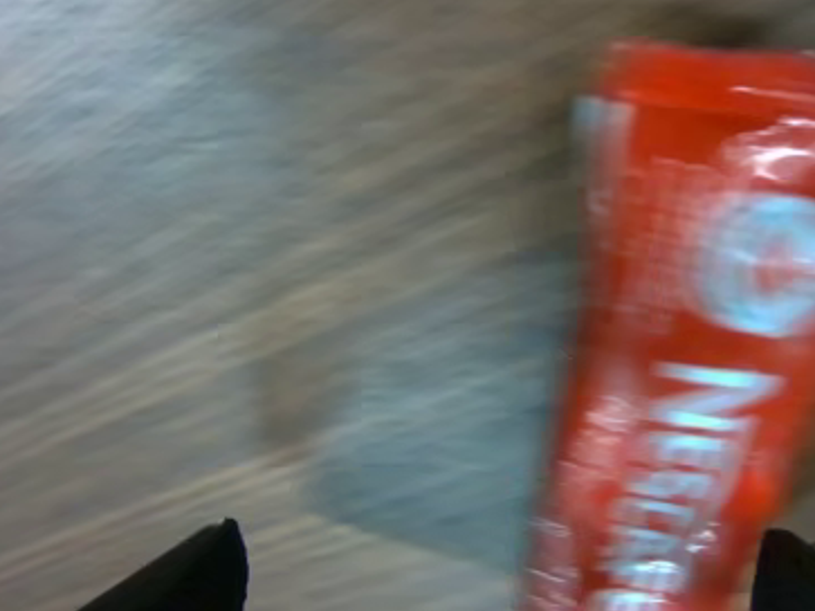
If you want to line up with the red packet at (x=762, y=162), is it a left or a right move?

Right

